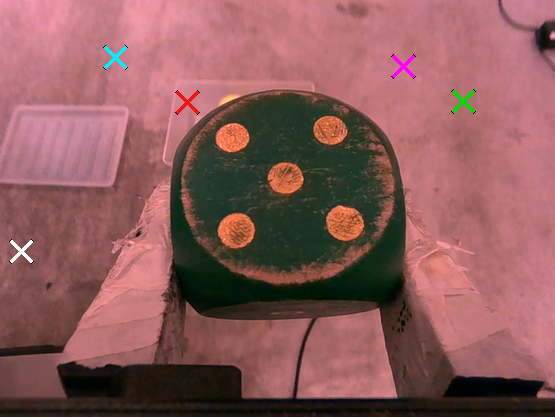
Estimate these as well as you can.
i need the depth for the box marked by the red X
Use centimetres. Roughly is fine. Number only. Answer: 77
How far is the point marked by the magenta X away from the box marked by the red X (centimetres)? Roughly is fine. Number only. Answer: 45
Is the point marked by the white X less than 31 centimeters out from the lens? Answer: no
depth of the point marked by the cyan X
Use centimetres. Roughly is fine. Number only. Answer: 82
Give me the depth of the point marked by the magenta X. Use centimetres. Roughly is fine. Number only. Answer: 79
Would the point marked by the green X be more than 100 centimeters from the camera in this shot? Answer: no
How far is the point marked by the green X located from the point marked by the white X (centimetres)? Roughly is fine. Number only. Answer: 91
